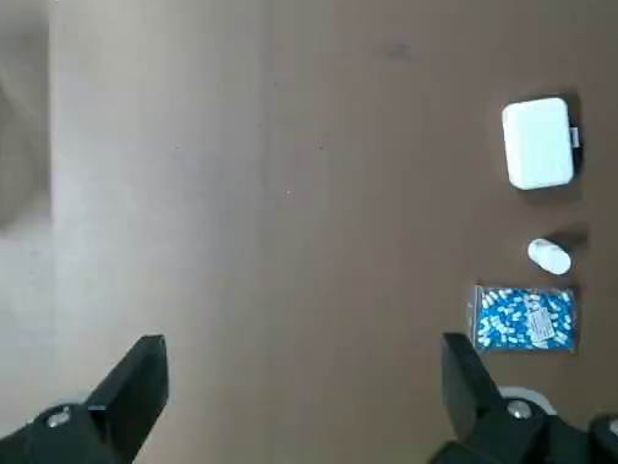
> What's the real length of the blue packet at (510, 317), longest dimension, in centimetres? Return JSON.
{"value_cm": 13.8}
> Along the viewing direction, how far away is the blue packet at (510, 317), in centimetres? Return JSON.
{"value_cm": 63.0}
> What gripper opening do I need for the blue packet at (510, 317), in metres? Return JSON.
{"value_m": 0.083}
